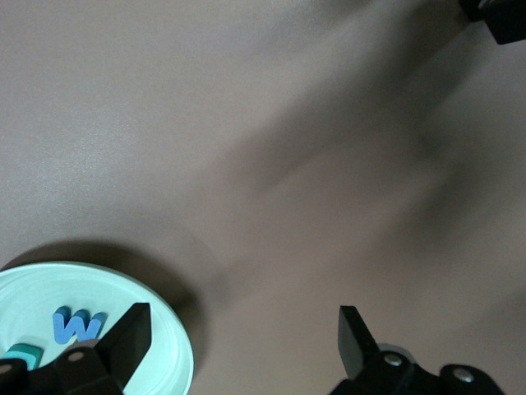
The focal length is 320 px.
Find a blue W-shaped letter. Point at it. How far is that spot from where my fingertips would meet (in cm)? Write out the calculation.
Where the fingertips would meet: pixel (245, 321), depth ~ 16.4 cm
Blue W-shaped letter: pixel (86, 328), depth ~ 27.3 cm
Forward = object depth - fingertip depth = 27.3 - 16.4 = 10.9 cm
Right of the fingertips ~ -14.5 cm
Down from the fingertips ~ 4.8 cm
Total distance = sqrt(forward**2 + right**2 + down**2) = sqrt(10.9**2 + (-14.5)**2 + 4.8**2) = 18.8 cm
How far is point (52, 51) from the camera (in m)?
0.213
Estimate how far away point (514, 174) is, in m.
0.290
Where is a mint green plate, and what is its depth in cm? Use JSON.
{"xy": [34, 290], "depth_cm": 26.0}
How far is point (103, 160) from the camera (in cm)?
24.0
